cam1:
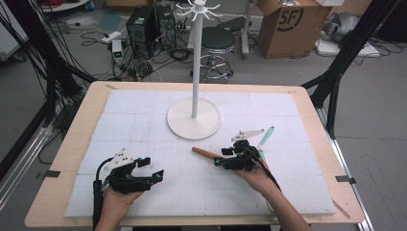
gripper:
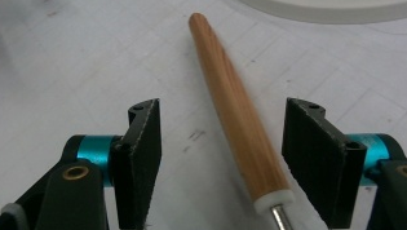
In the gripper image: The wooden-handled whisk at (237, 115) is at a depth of 12.7 centimeters.
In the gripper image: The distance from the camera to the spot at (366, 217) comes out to 11.6 centimeters.
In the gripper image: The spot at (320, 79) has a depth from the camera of 15.2 centimeters.
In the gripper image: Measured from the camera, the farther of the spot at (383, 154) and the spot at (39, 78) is the spot at (39, 78).
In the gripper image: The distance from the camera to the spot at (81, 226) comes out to 5.1 centimeters.
